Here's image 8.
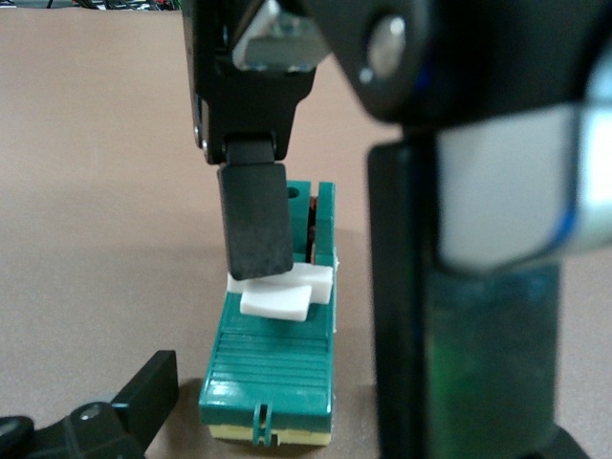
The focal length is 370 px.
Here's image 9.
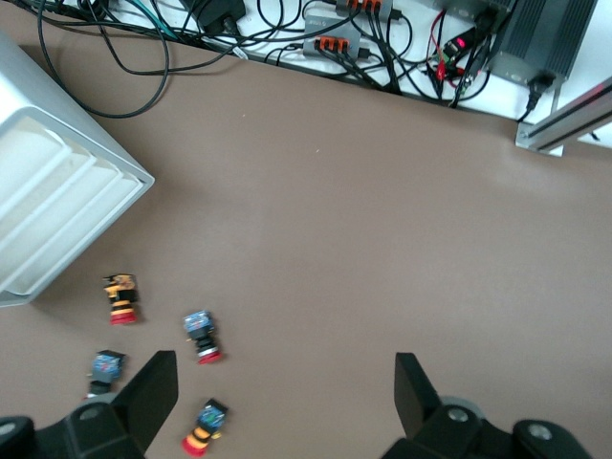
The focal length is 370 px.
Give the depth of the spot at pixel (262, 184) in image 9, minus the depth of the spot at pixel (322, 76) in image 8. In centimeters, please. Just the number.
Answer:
21.1
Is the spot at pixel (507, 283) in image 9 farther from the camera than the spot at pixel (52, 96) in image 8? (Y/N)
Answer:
Y
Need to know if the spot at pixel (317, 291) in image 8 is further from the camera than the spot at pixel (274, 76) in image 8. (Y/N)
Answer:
Y
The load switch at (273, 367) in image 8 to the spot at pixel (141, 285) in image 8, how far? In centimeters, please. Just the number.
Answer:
9.9
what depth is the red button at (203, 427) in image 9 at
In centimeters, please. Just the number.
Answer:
55.0
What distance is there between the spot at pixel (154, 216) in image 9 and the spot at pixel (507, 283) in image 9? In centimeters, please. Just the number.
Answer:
59.3
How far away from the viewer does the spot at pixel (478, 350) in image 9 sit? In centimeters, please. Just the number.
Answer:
59.6
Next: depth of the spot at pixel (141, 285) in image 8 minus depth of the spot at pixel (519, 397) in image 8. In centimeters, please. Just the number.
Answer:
12.8
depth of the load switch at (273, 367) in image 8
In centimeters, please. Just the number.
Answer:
12.7
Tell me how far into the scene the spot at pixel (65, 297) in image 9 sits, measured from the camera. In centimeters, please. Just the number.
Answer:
59.5
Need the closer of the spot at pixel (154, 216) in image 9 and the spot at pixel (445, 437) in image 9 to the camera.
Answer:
spot at pixel (445, 437) in image 9
